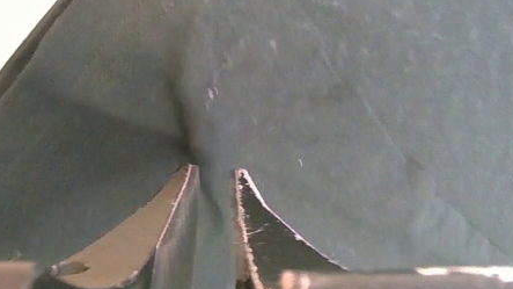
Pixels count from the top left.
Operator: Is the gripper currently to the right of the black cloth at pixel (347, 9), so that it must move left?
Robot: No.
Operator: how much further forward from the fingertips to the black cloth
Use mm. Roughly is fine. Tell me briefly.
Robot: Around 62 millimetres forward.
